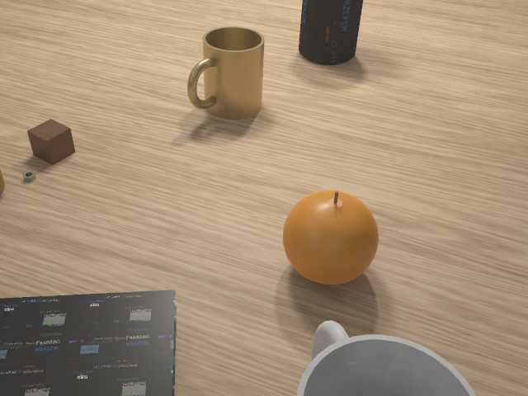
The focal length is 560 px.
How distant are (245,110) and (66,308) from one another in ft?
1.03

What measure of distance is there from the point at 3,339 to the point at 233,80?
1.132ft

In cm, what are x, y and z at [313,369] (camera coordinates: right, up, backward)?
(2.2, -7.8, -25.7)

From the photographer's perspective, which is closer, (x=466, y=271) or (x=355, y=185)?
(x=466, y=271)

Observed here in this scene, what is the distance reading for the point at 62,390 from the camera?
34.3cm

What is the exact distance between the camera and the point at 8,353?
14.23 inches

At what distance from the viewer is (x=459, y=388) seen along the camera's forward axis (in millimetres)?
256

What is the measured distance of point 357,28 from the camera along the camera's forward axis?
0.73 meters

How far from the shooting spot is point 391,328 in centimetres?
41.2

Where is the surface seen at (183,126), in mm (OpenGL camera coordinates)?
(-88, 78, -615)

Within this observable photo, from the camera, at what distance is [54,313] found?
15.26 inches

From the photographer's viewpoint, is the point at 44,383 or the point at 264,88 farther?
the point at 264,88

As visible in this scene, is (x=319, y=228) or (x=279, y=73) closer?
(x=319, y=228)

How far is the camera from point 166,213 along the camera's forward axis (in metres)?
0.50

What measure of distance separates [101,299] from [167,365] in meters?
0.07

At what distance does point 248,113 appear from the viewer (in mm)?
631
